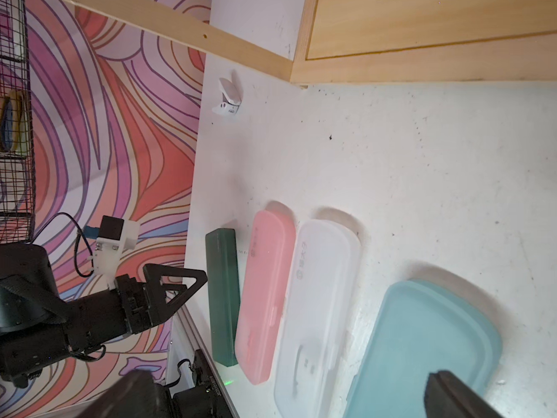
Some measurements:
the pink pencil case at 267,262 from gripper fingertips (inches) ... 10.3
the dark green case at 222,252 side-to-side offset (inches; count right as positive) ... -4.6
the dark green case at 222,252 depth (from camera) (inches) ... 17.6
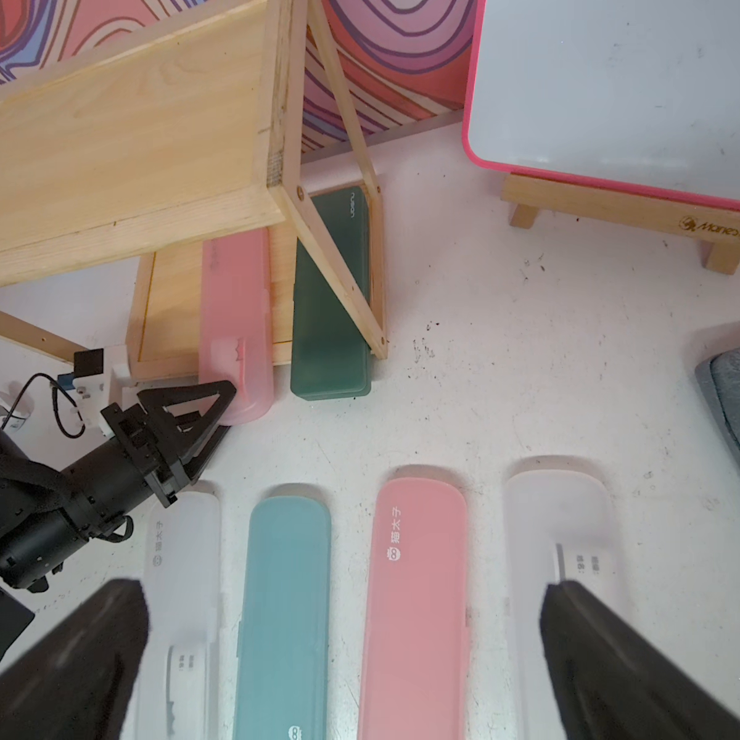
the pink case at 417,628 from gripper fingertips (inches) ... 10.3
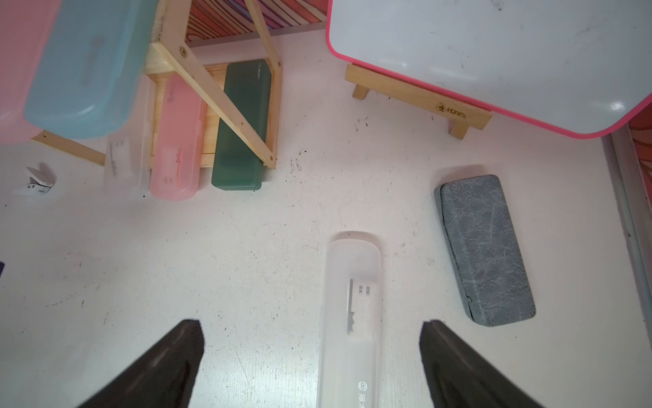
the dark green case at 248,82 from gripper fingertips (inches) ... 14.3
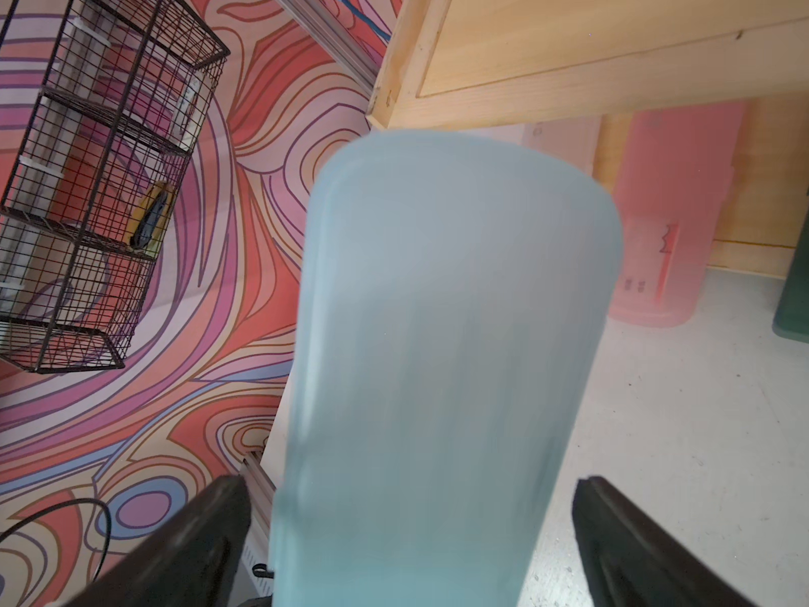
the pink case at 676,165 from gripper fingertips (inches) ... 12.7
